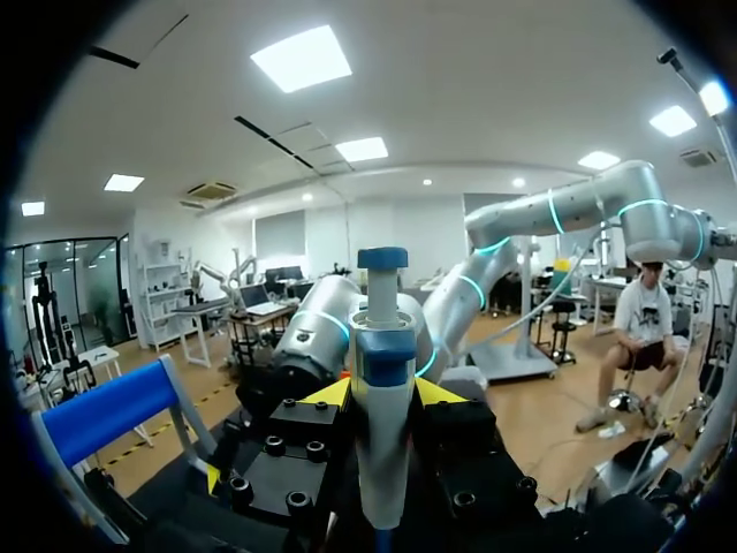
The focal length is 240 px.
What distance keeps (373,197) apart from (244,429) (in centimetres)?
540.3

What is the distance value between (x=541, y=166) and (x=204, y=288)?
7009 mm

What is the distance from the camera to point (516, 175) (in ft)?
11.413

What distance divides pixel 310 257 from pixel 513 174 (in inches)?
182.94

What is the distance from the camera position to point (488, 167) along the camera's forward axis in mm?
3262

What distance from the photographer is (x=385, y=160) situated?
3354 mm

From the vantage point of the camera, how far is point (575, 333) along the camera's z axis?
2.682 m

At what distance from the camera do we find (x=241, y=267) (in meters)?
3.031

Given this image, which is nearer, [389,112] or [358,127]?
[389,112]

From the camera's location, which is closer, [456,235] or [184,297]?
[184,297]

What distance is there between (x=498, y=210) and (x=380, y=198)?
4996 mm

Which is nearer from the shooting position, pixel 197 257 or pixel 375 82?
pixel 375 82

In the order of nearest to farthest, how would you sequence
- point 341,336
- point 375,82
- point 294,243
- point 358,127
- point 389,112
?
point 341,336
point 375,82
point 389,112
point 358,127
point 294,243

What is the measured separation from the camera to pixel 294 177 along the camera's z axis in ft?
11.991

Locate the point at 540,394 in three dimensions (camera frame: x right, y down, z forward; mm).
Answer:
(1328, 883, 1571)

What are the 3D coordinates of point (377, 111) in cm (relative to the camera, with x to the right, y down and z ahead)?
(-3.4, -175.6, 196.4)

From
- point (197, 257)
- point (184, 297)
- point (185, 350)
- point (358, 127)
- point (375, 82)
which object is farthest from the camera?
point (197, 257)

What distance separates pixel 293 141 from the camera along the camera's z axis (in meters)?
2.369

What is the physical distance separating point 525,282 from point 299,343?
2.317 meters

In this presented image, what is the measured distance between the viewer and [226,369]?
7.947 ft

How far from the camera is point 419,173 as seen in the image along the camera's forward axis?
369.2 centimetres

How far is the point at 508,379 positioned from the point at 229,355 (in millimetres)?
3121

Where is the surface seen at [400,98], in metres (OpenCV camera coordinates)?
(0.181, -1.750, 1.753)
